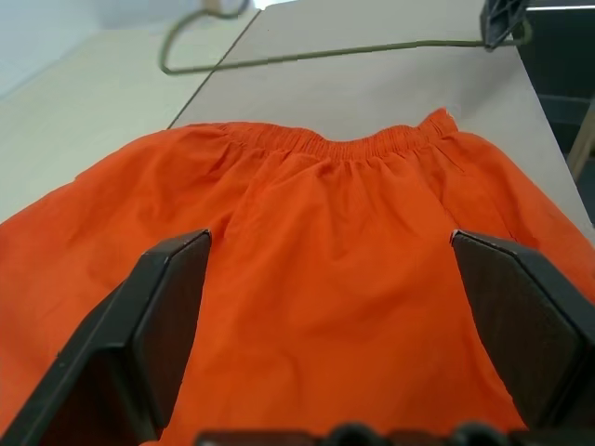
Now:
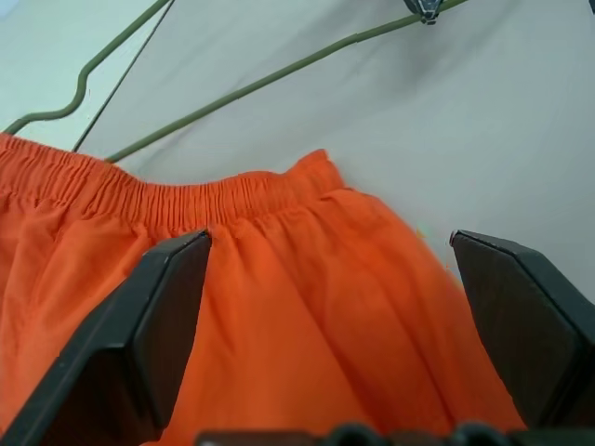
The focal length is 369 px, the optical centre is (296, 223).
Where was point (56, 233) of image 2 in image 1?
moved
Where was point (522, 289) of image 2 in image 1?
on the gripper
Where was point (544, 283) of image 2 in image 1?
on the gripper
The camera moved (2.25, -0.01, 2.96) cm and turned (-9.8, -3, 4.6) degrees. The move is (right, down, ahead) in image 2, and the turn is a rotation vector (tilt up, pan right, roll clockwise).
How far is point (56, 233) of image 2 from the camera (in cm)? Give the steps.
Same point in image 1: it moved, so can't triangulate
Estimated depth ~ 16.9 cm
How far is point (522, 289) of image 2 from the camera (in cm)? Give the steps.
Same point in image 1: it moves with the camera, so can't triangulate
Estimated depth ~ 7.3 cm
